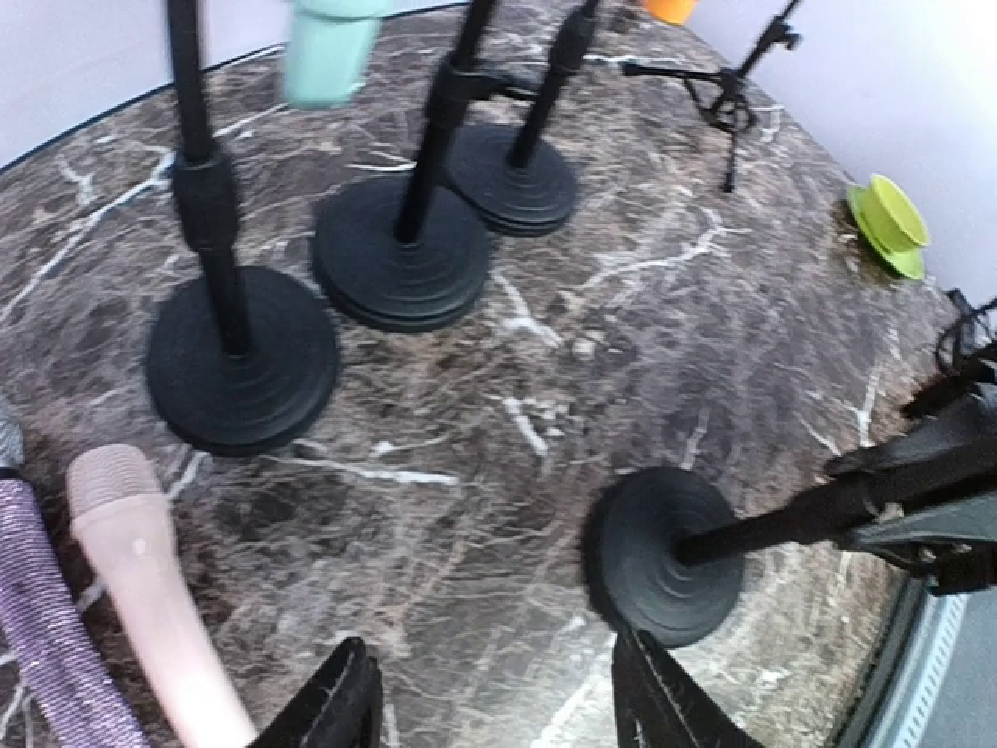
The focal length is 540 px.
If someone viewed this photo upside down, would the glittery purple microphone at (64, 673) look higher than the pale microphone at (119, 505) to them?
yes

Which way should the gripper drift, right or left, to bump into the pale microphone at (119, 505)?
left

